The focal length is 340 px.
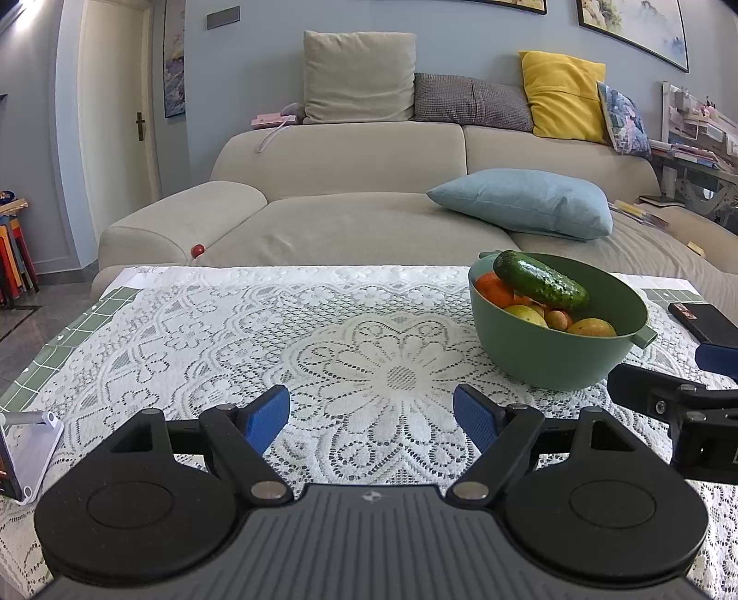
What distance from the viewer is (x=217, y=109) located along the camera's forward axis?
127.8cm

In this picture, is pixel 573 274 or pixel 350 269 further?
pixel 350 269

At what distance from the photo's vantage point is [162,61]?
1.888 meters

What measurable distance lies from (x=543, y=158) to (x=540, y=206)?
0.656 metres

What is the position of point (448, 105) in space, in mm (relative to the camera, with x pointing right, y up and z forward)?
(303, 790, 1151)

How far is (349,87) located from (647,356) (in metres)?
1.305

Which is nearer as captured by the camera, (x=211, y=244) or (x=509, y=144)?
(x=211, y=244)

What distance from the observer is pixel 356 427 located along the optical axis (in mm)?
272

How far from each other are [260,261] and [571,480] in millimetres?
648

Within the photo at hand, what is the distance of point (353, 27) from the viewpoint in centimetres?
109.7

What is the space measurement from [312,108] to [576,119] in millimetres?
1096

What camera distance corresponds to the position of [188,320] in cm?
43.1

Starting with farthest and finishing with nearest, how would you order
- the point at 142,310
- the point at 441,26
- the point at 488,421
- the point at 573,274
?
the point at 441,26 > the point at 142,310 > the point at 573,274 > the point at 488,421

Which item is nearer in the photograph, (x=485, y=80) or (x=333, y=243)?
(x=333, y=243)

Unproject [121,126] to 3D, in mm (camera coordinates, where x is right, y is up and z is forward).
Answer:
(-1929, 1405, 1857)

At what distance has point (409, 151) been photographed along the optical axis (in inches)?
46.21

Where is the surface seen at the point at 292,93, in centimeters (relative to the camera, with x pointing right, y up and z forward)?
(-33.7, 92.0, 124.6)

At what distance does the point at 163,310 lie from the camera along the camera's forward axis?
1.487 ft

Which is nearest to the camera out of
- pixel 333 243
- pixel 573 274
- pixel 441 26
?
pixel 573 274

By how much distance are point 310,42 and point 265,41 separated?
27.2 cm

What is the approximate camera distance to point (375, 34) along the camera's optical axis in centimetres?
105.1

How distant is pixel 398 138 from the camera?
1172 mm

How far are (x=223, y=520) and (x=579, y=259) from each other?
0.766 metres
